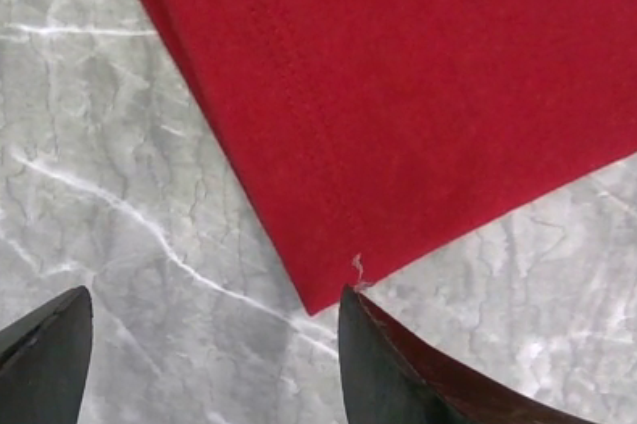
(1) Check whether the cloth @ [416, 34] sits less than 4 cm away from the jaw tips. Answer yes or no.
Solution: no
